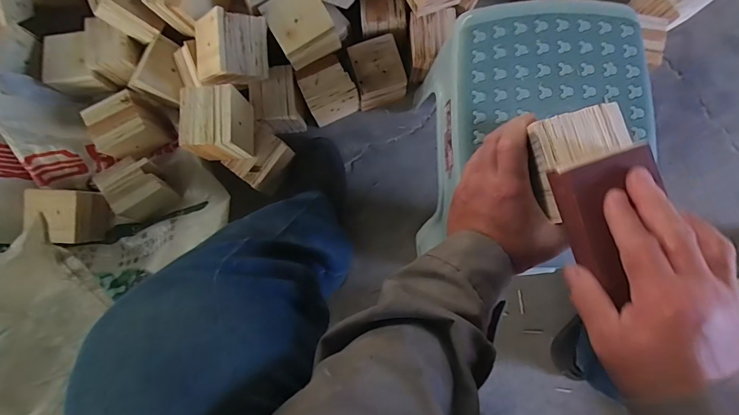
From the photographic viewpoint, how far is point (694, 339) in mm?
243

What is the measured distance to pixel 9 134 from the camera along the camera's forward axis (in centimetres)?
77.3

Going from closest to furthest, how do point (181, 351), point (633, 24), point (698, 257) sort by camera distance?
point (181, 351) → point (698, 257) → point (633, 24)

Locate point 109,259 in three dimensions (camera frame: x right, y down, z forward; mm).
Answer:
(-546, 109, 824)

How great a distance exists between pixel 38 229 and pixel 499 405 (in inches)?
33.54

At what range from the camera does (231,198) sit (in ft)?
2.444

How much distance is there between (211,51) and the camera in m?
0.618

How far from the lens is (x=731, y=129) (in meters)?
0.736

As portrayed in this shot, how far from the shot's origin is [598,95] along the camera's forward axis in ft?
1.460

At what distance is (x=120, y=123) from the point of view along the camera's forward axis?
0.745 m

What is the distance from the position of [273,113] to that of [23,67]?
575 millimetres

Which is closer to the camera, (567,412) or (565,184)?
(565,184)

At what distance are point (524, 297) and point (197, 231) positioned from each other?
23.83 inches

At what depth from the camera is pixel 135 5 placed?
68.1cm

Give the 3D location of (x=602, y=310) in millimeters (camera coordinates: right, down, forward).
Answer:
(173, 76, 291)

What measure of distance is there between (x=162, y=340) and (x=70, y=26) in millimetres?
1004

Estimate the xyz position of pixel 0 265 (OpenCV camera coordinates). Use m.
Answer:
(-0.573, 0.091, 0.609)

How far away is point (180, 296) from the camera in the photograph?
25.7 cm

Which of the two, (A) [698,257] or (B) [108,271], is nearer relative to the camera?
(A) [698,257]

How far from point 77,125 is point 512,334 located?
958 mm

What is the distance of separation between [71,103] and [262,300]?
803mm

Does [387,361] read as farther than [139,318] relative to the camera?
Yes

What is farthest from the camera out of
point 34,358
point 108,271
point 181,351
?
point 108,271
